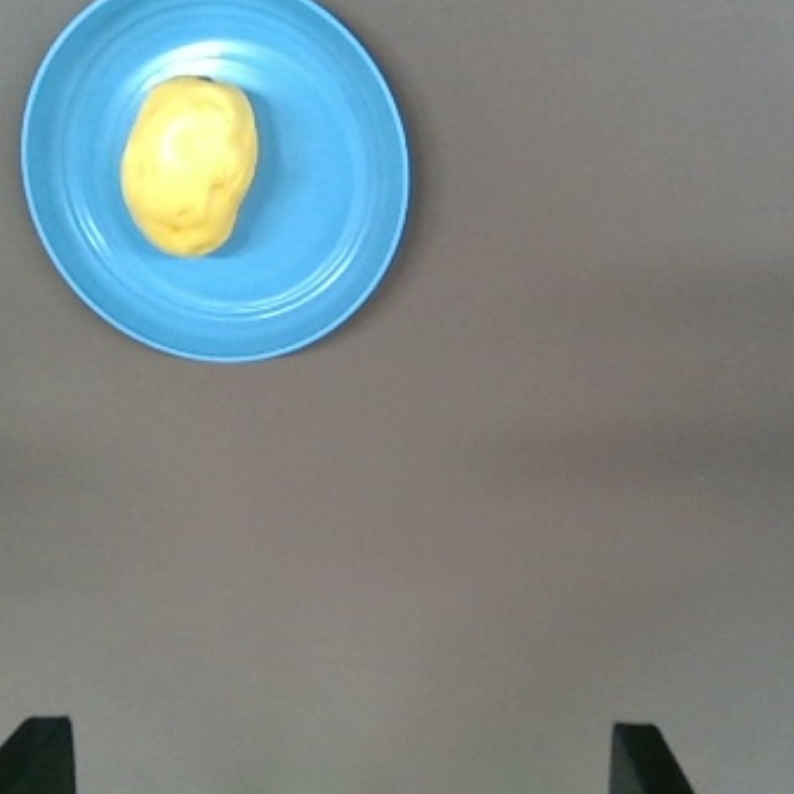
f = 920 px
Q: Which way, left or right, is the correct direction to pan the camera to centre the potato?
A: Left
Q: With pixel columns counted from the left edge, is the centre column minus the potato's column positive or negative?
A: Positive
